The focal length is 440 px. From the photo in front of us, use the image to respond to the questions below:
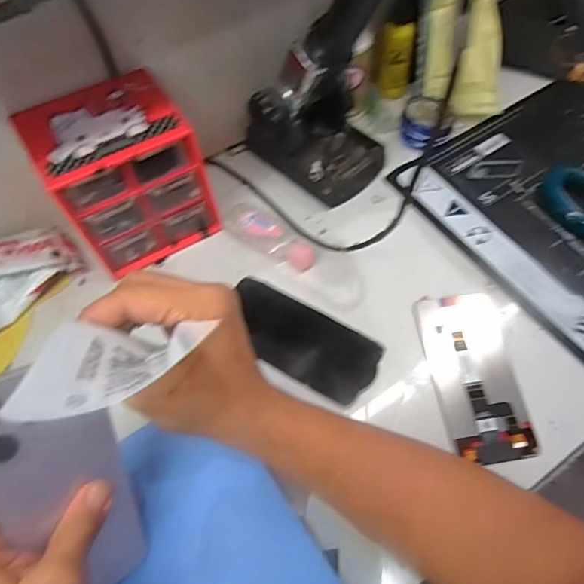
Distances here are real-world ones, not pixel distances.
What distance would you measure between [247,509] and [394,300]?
23.6 cm

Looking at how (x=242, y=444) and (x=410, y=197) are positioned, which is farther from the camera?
(x=410, y=197)

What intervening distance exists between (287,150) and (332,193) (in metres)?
0.06

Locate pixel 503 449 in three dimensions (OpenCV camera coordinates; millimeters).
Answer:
(176, 130, 335)

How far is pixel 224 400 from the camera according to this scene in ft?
0.83

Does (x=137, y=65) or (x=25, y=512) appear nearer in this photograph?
(x=25, y=512)

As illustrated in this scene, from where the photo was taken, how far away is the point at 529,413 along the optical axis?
13.83 inches

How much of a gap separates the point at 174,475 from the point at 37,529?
11.1 centimetres

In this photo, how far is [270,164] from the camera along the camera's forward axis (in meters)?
0.53

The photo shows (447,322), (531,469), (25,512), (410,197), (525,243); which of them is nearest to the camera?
(25,512)

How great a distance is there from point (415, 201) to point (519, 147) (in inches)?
6.02

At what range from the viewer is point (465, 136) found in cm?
54.1

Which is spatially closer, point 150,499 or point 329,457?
point 329,457

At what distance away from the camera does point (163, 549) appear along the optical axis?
318 mm

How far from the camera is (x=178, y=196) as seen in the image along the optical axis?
0.46m

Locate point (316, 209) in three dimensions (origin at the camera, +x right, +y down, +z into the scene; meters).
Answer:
(0.029, -0.086, 0.500)

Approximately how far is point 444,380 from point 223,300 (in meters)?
0.22

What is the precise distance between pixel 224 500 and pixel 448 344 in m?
0.24

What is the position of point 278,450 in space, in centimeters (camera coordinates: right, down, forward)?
(-0.7, 9.6, 25.5)

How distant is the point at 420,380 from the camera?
1.234 feet

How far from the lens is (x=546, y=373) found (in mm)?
369

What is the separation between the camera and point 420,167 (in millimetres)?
518

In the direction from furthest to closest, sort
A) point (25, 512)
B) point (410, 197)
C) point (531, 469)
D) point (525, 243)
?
point (410, 197) > point (525, 243) > point (531, 469) > point (25, 512)
